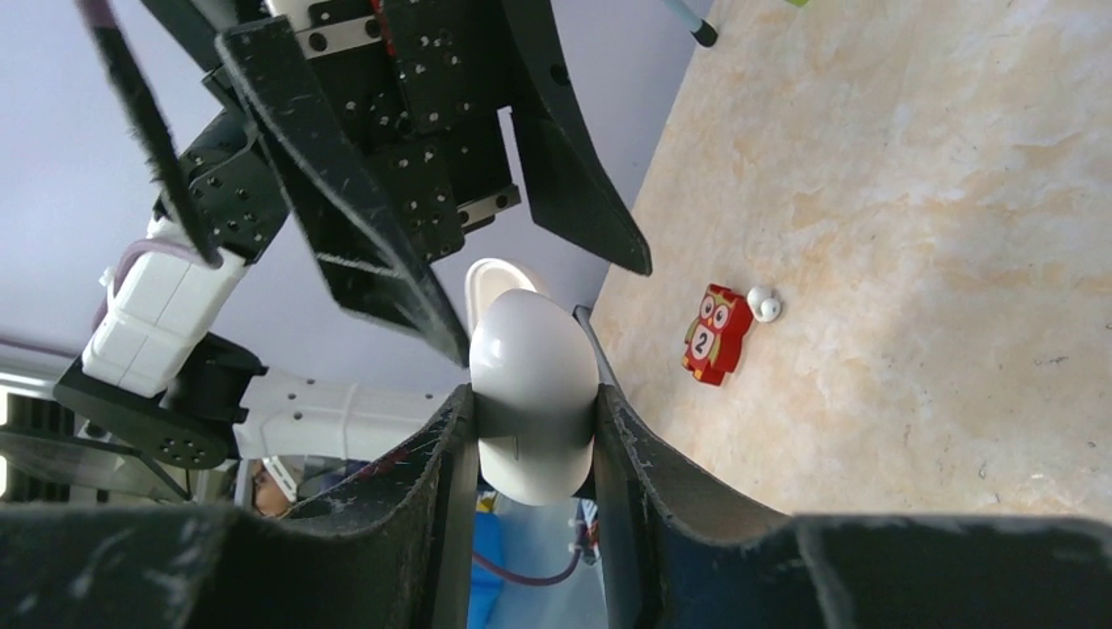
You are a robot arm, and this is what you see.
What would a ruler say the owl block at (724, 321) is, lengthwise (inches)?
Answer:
2.7
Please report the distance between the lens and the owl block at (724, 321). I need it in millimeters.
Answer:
416
